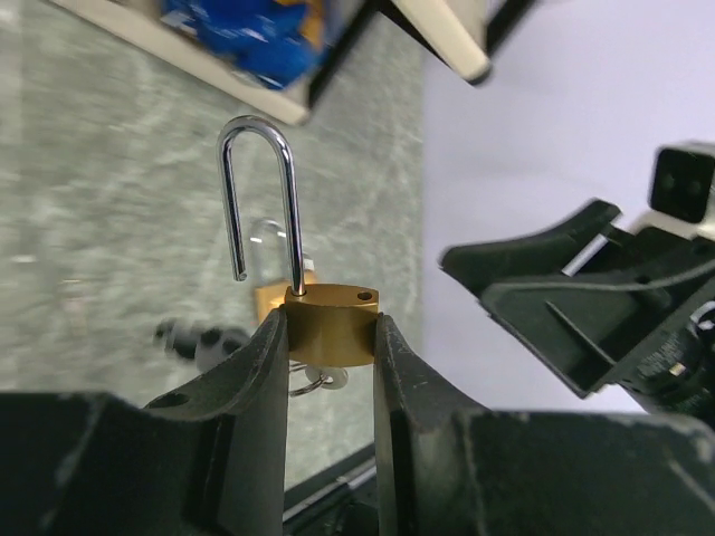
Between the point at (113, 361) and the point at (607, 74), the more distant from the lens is the point at (607, 74).
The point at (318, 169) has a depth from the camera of 548 millimetres.
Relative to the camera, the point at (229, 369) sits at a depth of 94 millimetres.
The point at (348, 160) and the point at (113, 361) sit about 384 millimetres from each other.
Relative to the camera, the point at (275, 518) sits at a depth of 97 millimetres.
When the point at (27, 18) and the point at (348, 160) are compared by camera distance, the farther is the point at (348, 160).
